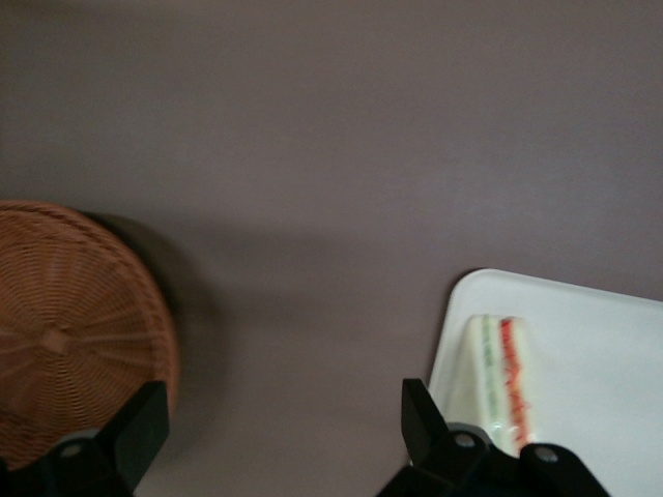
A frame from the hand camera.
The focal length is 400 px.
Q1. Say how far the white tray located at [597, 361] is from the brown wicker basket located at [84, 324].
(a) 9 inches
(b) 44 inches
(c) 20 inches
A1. (c)

